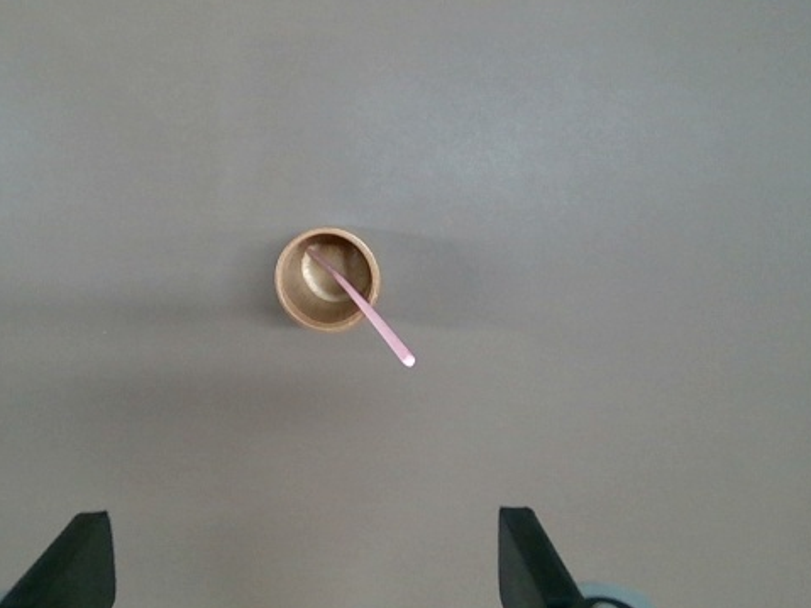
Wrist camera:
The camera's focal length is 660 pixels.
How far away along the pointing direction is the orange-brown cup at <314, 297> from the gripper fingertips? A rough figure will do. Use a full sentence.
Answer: In the gripper's forward direction, the gap from the tips to the orange-brown cup at <314, 297> measures 18 in.
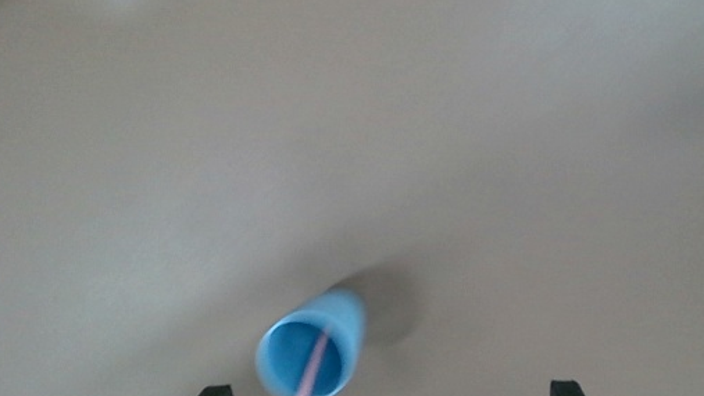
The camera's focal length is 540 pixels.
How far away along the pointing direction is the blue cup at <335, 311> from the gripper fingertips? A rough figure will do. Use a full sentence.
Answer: In the gripper's forward direction, the gap from the tips to the blue cup at <335, 311> measures 12 in.
